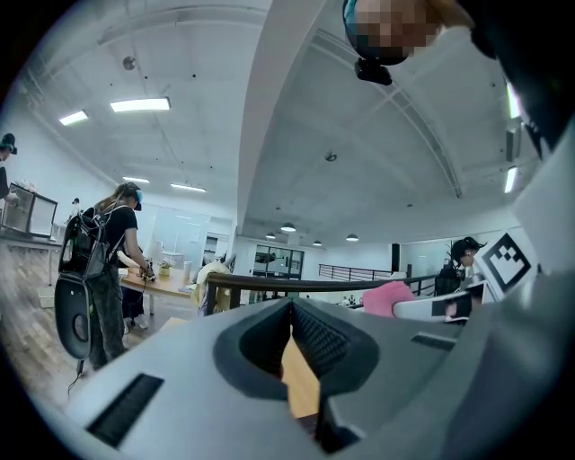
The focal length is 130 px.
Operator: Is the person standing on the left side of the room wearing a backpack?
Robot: Yes, a backpack is visible.
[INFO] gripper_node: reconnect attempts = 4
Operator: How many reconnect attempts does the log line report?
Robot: The log line reports 4 reconnect attempts.
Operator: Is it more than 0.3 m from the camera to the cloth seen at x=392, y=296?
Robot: nope
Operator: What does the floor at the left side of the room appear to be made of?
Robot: Wood or wood-look planks
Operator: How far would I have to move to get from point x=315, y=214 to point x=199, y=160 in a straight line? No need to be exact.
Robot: 4.5 m
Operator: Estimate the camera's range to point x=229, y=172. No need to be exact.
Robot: 3.9 m
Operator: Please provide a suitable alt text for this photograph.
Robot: A wide-angle view from a gripper shows people working in a bright room with a white ceiling.
